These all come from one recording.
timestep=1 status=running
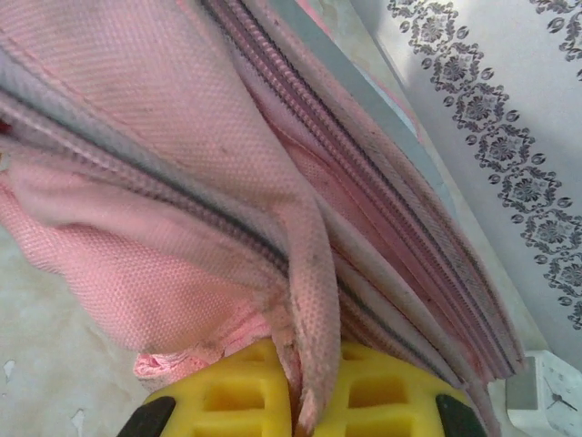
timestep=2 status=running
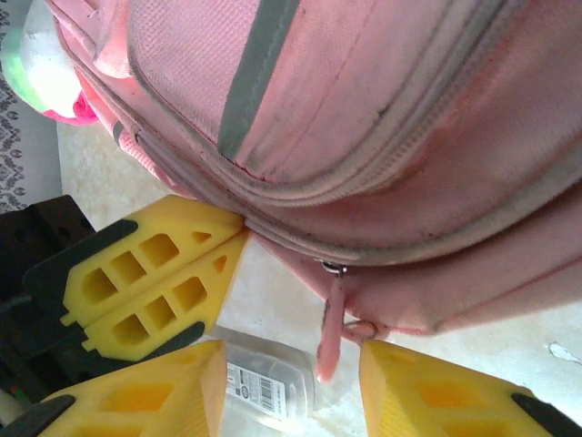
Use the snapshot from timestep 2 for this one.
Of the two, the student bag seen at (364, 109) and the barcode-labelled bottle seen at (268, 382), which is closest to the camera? The student bag sits closer.
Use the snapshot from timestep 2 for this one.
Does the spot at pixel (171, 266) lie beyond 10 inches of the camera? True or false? False.
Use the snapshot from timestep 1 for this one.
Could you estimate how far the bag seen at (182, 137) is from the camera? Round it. Approximately 3 inches.
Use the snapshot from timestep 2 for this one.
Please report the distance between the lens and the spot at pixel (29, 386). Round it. I'd estimate 5 inches.
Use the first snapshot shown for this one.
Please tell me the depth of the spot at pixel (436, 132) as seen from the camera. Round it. I'd estimate 20 inches.
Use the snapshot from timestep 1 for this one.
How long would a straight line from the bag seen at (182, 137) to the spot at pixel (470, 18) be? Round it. Estimated: 19 inches.
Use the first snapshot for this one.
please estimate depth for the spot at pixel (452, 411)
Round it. About 2 inches from the camera.
